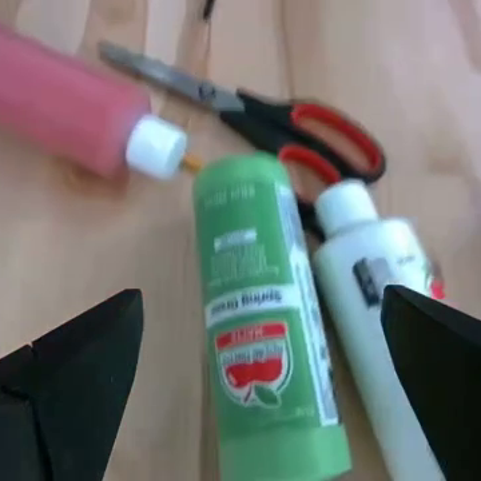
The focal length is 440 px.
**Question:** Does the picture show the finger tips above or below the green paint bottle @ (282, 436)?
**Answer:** above

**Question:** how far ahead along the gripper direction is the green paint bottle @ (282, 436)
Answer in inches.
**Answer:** 0.9 inches

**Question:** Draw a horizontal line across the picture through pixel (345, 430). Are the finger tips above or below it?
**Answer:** above

